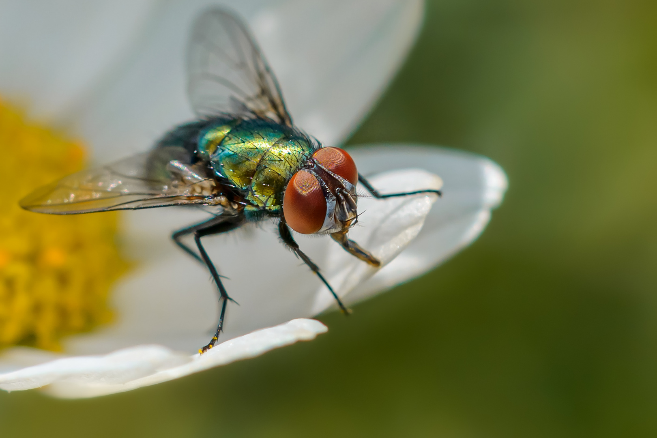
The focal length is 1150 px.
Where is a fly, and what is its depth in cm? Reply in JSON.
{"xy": [227, 159], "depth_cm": 3.6}
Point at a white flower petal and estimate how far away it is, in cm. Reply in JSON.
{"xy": [446, 214], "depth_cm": 3.6}
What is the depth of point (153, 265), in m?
0.04
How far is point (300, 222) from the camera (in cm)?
3.3
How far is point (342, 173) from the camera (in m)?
0.03
